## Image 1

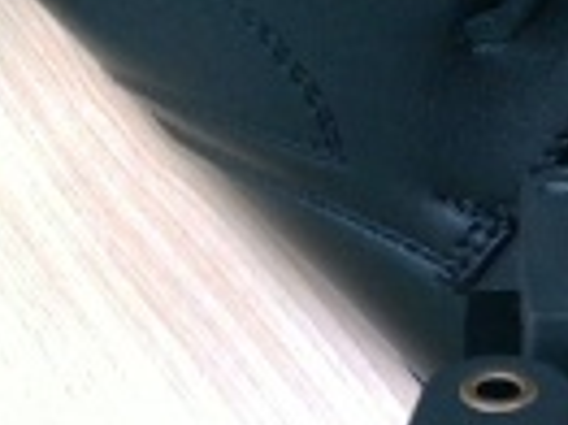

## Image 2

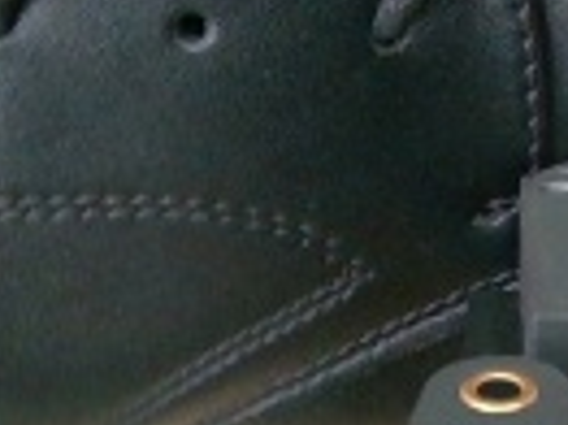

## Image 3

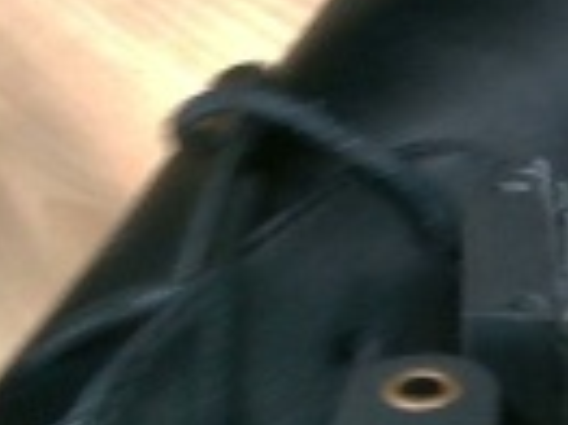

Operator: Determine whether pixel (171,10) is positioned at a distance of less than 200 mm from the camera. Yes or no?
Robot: No.
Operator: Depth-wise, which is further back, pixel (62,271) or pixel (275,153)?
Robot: Pixel (62,271).
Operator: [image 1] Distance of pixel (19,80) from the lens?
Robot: 256 mm.
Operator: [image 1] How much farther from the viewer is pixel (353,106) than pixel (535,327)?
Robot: 67 mm.
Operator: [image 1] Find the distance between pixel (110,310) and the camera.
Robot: 213 mm.
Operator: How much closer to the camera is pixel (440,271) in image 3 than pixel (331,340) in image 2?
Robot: 25 mm.
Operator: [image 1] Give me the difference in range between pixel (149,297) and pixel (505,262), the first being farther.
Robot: 89 mm.
